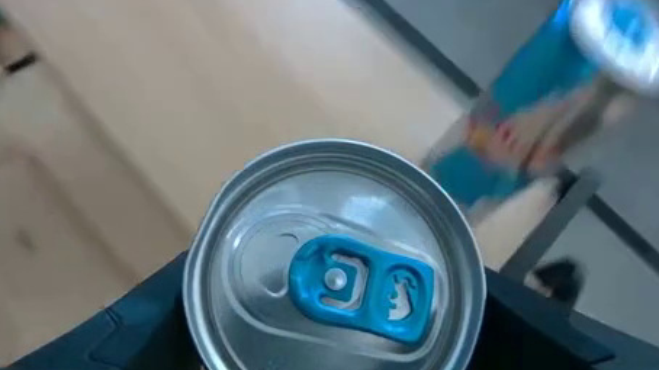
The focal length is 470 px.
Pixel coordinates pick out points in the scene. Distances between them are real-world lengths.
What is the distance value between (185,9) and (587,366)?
315 millimetres

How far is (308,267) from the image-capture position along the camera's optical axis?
81mm

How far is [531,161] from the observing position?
0.755 feet

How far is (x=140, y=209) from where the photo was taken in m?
0.389

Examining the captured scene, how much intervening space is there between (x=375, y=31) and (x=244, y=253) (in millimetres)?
301

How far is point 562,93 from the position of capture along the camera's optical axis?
19.3 centimetres

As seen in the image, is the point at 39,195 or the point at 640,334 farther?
the point at 640,334

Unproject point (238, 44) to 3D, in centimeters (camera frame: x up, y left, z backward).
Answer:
(9.3, 6.1, -31.2)

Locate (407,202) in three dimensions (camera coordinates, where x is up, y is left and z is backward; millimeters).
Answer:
(-3, -14, -90)

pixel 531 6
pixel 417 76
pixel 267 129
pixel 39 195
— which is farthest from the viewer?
pixel 531 6

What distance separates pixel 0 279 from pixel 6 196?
7.0 cm

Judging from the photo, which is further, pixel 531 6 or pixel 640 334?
pixel 531 6

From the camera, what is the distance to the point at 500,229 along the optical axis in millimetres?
303

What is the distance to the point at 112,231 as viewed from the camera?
37.5 cm

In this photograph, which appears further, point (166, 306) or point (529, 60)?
point (529, 60)

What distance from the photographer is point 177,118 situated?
10.85 inches

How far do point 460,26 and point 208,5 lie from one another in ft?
5.740

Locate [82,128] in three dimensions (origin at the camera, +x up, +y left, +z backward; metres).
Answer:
(0.051, 0.222, -0.406)

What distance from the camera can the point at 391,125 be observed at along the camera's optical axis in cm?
31.7

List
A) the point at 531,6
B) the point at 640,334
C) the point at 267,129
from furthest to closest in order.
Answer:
the point at 531,6 > the point at 640,334 > the point at 267,129

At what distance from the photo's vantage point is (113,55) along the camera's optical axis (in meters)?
0.282

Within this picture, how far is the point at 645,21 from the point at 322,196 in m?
0.171

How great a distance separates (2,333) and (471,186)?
0.337m
